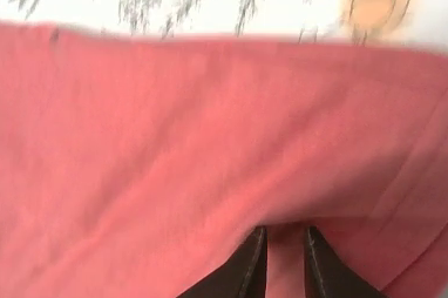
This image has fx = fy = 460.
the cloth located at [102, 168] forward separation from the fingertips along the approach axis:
4.7 centimeters.
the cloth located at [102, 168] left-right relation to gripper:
Left.
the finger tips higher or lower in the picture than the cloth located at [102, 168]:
Lower.
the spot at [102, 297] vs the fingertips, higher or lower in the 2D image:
Lower.
